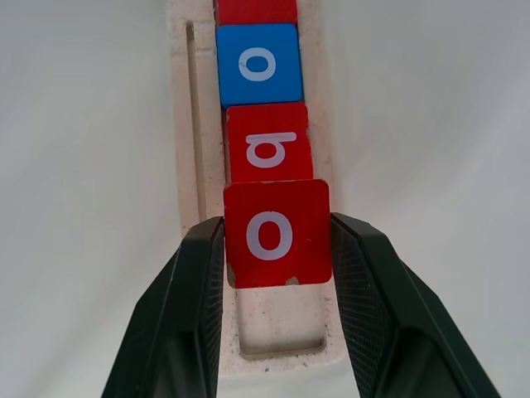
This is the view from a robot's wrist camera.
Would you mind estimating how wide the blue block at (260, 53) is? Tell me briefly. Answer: Close to 29 mm.
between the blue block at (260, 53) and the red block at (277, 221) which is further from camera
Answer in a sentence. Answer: The more distant is the blue block.
